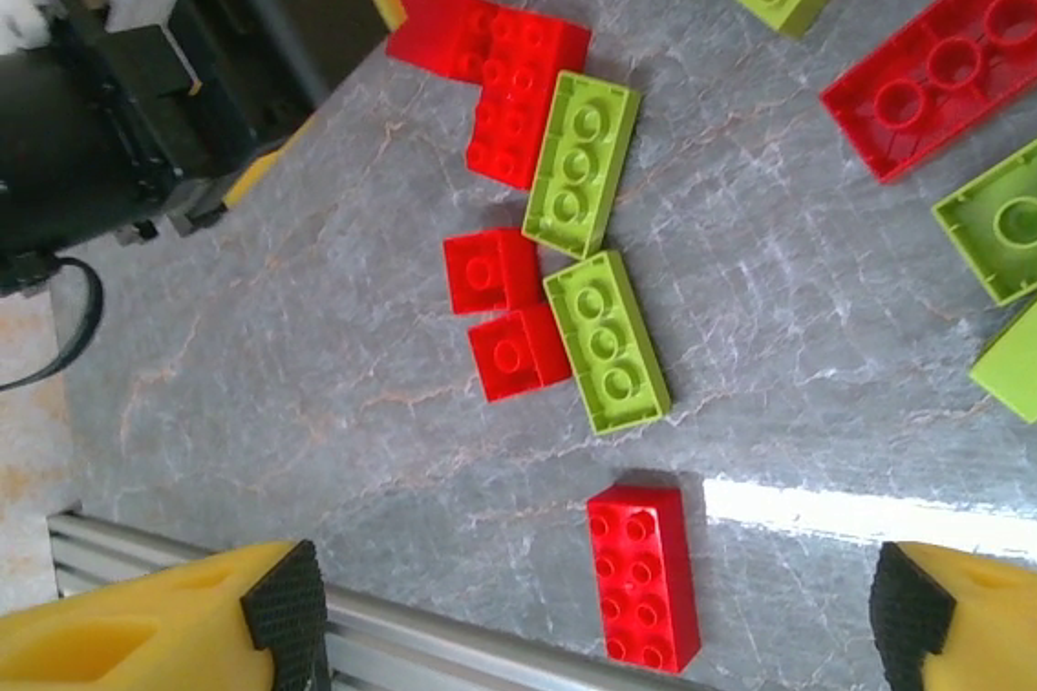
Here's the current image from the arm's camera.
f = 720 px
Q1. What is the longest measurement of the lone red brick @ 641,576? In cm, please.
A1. Approximately 6.7 centimeters.

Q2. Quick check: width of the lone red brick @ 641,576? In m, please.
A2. Maybe 0.036 meters.

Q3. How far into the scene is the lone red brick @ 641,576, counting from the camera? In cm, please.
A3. The lone red brick @ 641,576 sits about 26.4 centimeters away.

